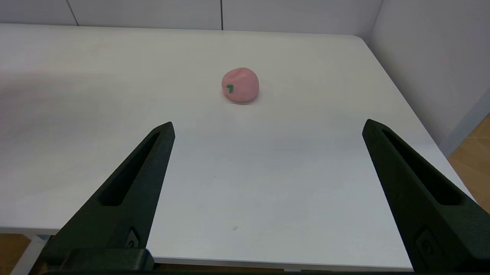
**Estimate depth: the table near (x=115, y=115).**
roughly 15.7 inches

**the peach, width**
roughly 2.5 inches

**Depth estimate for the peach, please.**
roughly 16.1 inches

